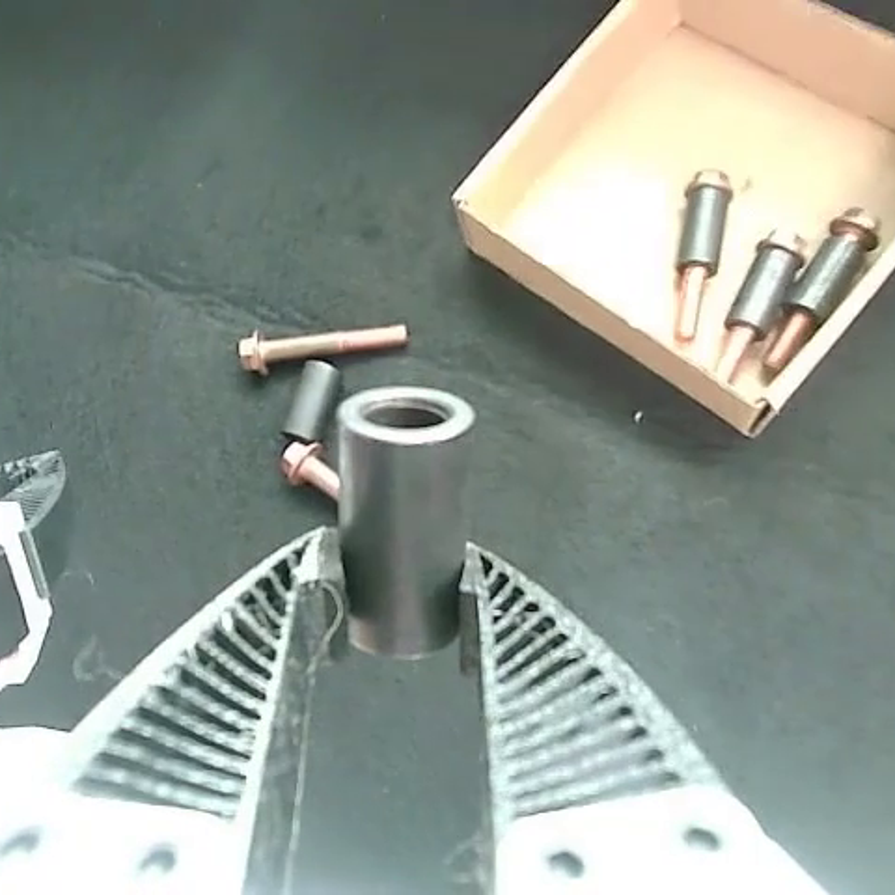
Between the box at pixel (588, 301) and the dark upright sleeve at pixel (403, 508), what's the distance?
A) 5 inches
B) 10 inches
C) 19 inches
D) 2 inches
B)
Work out whether the box or the dark upright sleeve is the more distant one.
A) the box
B) the dark upright sleeve
A)
